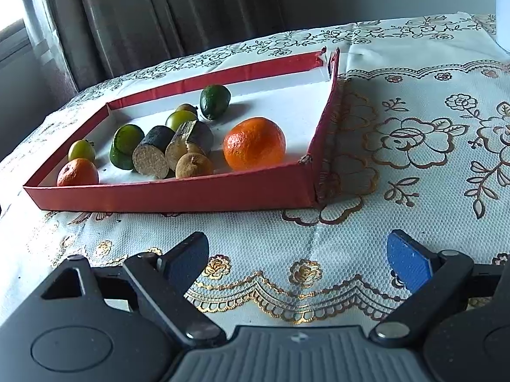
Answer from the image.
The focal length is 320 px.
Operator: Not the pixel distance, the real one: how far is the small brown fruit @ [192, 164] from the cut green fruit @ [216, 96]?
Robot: 11.6 cm.
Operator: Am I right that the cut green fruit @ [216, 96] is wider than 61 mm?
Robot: No.
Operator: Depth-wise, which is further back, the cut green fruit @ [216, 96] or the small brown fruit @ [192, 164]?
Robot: The cut green fruit.
